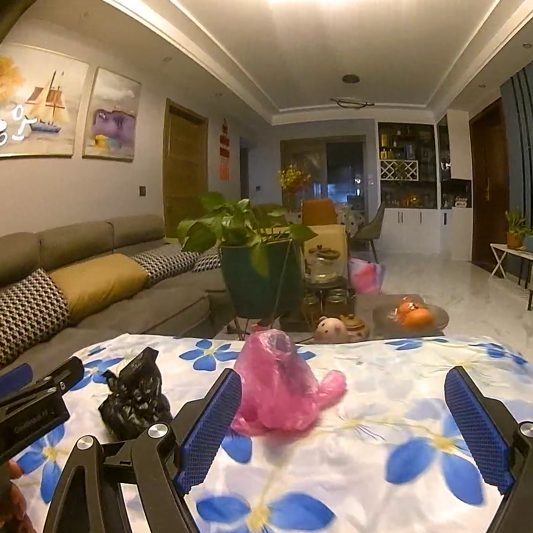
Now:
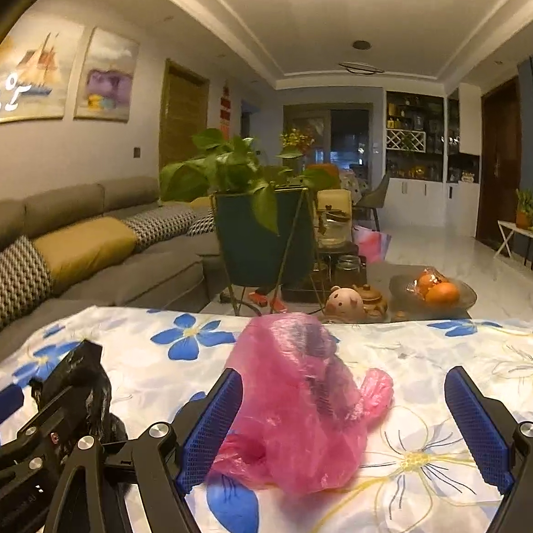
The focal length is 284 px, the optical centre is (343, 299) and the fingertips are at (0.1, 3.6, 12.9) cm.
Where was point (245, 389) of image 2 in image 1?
[244, 387]
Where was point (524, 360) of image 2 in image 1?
[447, 364]
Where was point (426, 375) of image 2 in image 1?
[372, 375]
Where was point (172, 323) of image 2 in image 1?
[195, 345]
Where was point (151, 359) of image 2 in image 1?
[181, 369]
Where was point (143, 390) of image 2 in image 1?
[176, 389]
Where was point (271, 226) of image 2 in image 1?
[264, 272]
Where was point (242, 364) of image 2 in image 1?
[242, 368]
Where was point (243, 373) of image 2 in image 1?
[242, 375]
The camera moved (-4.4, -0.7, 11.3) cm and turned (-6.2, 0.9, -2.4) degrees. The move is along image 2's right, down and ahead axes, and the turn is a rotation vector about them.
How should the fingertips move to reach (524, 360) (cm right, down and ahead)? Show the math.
In image 1: (447, 364)
Lens distortion: too large to triangulate
Estimated depth: about 21.2 cm
Right of the camera: about 16.2 cm
Down from the camera: about 5.5 cm
From the fingertips = (right, down, depth) - fingertips = (16.2, 5.5, 21.2) - (0.1, 3.6, 12.9) = (16.1, 1.9, 8.3) cm
Would the fingertips close on that exact spot? no
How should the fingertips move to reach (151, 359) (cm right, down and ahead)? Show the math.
In image 1: (181, 369)
Lens distortion: too large to triangulate
Estimated depth: about 22.3 cm
Right of the camera: about -18.4 cm
Down from the camera: about 5.8 cm
From the fingertips = (right, down, depth) - fingertips = (-18.4, 5.8, 22.3) - (0.1, 3.6, 12.9) = (-18.5, 2.2, 9.4) cm
Would the fingertips close on that exact spot? no
